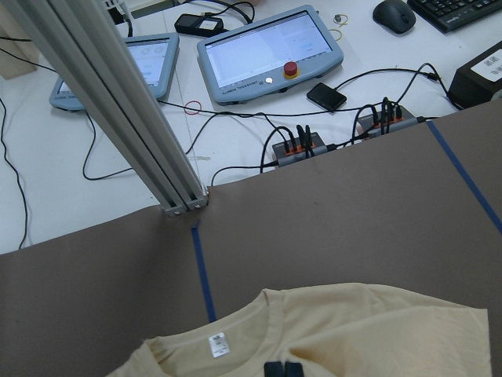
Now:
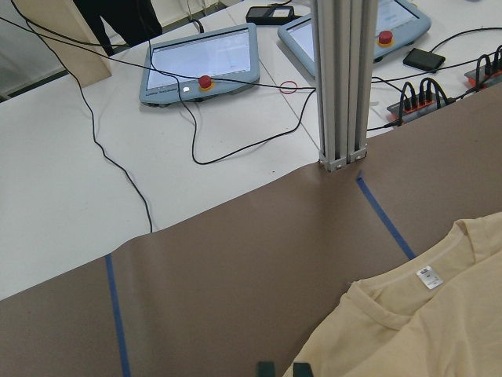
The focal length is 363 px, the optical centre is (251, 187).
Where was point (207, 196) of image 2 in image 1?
[84, 214]
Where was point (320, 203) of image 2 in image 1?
[151, 248]
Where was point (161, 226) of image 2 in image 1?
[34, 240]
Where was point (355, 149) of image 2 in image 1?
[192, 199]
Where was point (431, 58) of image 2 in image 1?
[333, 97]
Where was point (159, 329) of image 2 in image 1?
out of view
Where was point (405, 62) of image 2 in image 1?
[308, 96]
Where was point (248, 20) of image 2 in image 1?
[176, 29]
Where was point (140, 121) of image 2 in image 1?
[47, 124]
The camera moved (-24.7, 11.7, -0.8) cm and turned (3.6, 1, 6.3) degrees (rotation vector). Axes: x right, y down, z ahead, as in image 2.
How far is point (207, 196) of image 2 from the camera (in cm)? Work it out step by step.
Same point in image 1: (84, 214)
Lens distortion: small
Without the rotation = (84, 214) rotated by (-3.6, -1, -6.3) degrees = (80, 256)
Shift in x = 80 − 207 = -127 px
Pixels from centre = 80 − 251 = -171 px
Depth = (focal length × move right − pixels from centre × move ahead) / shift = (363 × (-24.7) − (-171) × (-0.8)) / (-127) = (-8966.1 − 136.8) / (-127) = -9102.9 / (-127) = 71.7 cm
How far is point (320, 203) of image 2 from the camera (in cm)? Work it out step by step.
Same point in image 1: (151, 248)
Lens distortion: small
Without the rotation = (151, 248) rotated by (-3.6, -1, -6.3) degrees = (151, 283)
Shift in x = 151 − 320 = -169 px
Pixels from centre = 151 − 251 = -100 px
Depth = (focal length × move right − pixels from centre × move ahead) / shift = (363 × (-24.7) − (-100) × (-0.8)) / (-169) = (-8966.1 − 80) / (-169) = -9046.1 / (-169) = 53.5 cm
